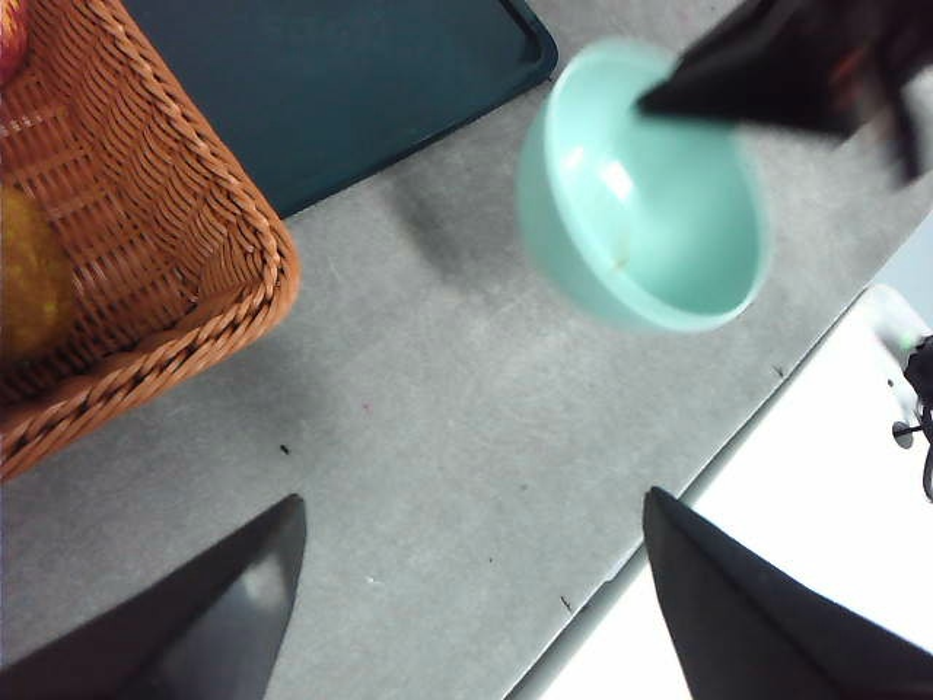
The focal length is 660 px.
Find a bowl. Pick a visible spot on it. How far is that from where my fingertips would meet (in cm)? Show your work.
Where the fingertips would meet: pixel (483, 510), depth ≈ 12.3 cm
Bowl: pixel (649, 204), depth ≈ 34.8 cm
Ahead = object depth − fingertip depth = 34.8 − 12.3 = 22.5 cm
Right of the fingertips ≈ 8.9 cm
Down from the fingertips ≈ -10.6 cm
Distance = √(ahead² + right² + down²) = √(22.5² + 8.9² + (-10.6)²) = 26.4 cm
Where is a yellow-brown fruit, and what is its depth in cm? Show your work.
Pixel: (22, 279)
Edges: (37, 204), (37, 353)
Span in pixels = 353 − 204 = 149 px
Real span ≈ 5.8 cm
Distance = focal length × real span ÷ span in pixels = 660 × 5.8 ÷ 149 = 25.7 cm
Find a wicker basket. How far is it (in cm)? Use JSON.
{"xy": [177, 219], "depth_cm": 29.3}
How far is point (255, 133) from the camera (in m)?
0.348
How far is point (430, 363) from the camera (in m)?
0.348
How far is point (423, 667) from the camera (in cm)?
30.0
